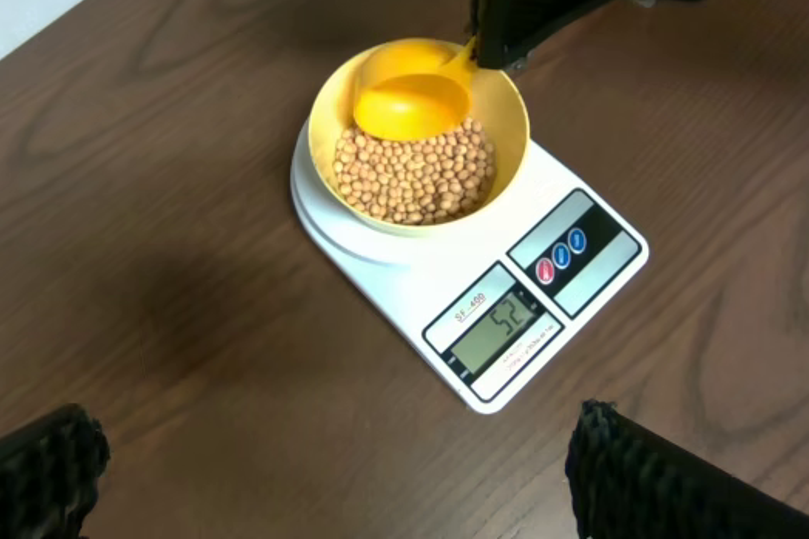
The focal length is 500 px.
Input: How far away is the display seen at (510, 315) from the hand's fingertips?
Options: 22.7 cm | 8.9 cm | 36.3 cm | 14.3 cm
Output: 22.7 cm
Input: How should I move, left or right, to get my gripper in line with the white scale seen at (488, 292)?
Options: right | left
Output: right
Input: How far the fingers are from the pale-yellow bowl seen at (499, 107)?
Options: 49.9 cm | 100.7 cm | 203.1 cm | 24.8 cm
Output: 24.8 cm
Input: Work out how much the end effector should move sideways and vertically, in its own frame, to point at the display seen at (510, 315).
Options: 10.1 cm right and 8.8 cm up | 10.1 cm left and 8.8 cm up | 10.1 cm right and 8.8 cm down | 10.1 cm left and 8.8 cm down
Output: 10.1 cm right and 8.8 cm down
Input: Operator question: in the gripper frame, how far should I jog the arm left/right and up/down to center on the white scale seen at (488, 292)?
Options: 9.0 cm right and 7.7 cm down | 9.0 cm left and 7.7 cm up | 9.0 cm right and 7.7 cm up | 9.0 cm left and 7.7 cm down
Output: 9.0 cm right and 7.7 cm down
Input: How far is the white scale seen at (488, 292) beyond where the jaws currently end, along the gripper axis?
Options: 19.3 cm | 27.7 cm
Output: 19.3 cm
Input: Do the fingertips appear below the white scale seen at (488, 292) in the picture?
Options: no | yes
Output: yes
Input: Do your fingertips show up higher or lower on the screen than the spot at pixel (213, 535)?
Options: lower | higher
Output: higher
